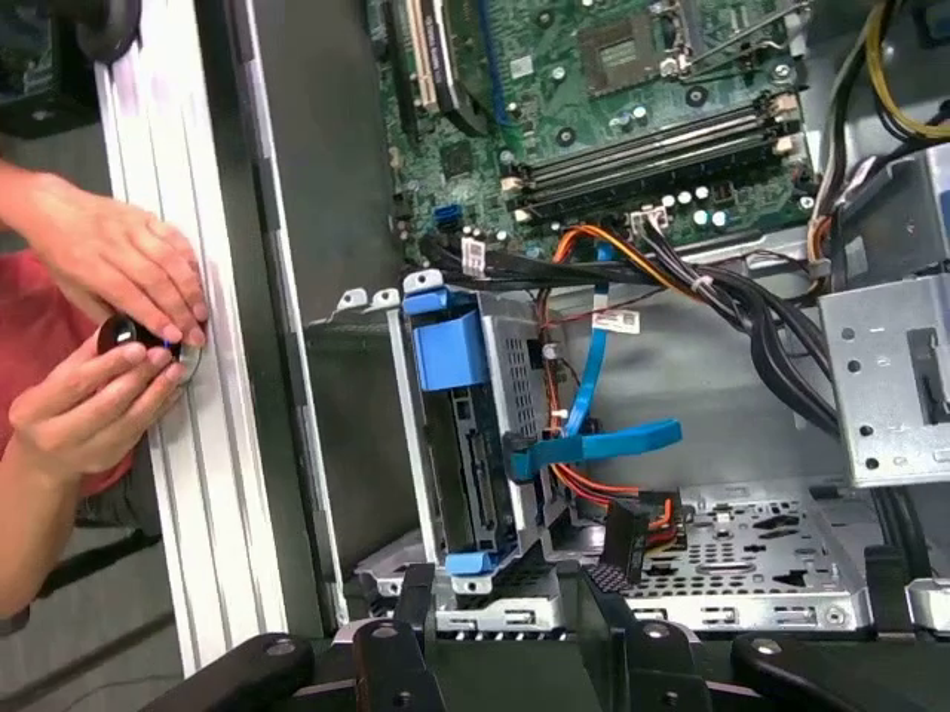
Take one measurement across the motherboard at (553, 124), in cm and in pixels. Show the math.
Actual size ≈ 24.8 cm
Endpoints: (386, 133), (798, 112)
Apparent size = sqrt((798 - 386)^2 + (133 - 112)^2) = 413 px
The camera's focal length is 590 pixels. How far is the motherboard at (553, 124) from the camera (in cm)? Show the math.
Distance from the camera = focal length * actual size / apparent size = 590 * 24.8 / 413 = 35.4 cm
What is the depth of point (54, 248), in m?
0.47
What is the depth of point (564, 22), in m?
0.35
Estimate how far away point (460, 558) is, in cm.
23.1
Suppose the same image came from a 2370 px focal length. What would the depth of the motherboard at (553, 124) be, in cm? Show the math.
Distance from the camera = focal length * actual size / apparent size = 2370 * 24.8 / 413 = 142.3 cm
